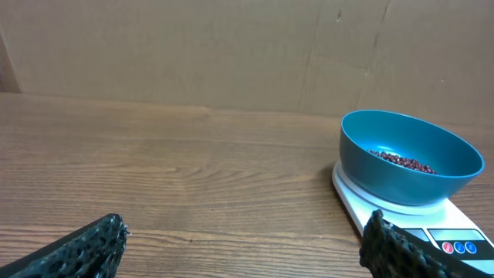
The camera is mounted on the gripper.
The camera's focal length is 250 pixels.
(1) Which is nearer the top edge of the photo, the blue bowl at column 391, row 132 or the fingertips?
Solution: the blue bowl at column 391, row 132
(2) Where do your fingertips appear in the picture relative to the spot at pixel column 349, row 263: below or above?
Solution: above
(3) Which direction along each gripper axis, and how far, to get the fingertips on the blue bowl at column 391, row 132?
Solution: right 231 mm, down 94 mm, forward 297 mm
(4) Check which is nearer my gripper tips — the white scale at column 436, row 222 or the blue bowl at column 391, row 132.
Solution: the white scale
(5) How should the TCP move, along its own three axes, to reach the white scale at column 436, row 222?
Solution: right 236 mm, down 158 mm, forward 163 mm
